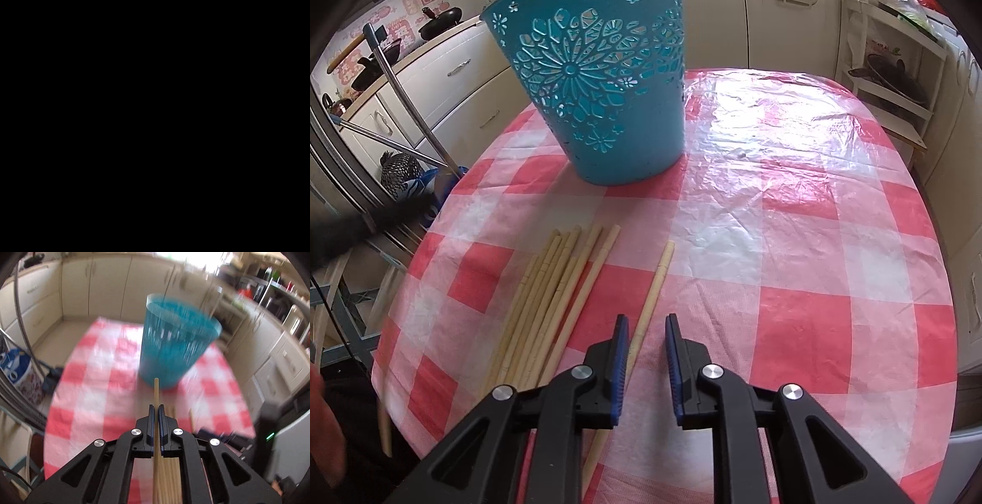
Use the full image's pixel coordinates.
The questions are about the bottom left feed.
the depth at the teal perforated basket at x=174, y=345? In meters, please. Looks like 0.162 meters.
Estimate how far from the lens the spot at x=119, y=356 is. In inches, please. Its depth is about 11.5 inches.
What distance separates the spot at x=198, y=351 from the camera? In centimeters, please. It's roughly 17.5 centimeters from the lens.
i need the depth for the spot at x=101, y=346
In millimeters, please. Depth: 294 millimeters.
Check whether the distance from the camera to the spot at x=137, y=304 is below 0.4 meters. Nope.
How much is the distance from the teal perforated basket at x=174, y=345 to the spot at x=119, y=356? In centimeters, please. Just about 17.6 centimeters.
